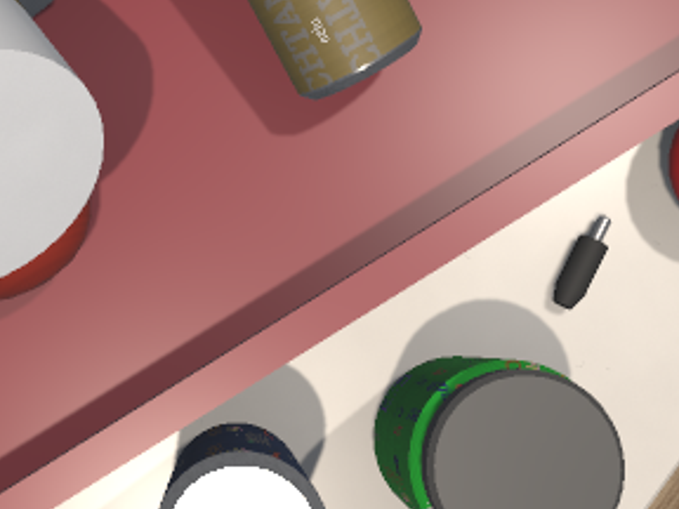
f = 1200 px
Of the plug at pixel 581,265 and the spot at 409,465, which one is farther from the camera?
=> The plug at pixel 581,265.
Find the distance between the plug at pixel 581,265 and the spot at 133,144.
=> 18.6 centimetres.
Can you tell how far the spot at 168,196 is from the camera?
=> 48.4 centimetres.
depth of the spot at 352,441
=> 48.7 centimetres.
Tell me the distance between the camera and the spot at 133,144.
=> 48.4 centimetres.
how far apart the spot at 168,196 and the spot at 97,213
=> 3.0 centimetres.
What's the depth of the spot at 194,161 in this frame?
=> 48.6 centimetres.
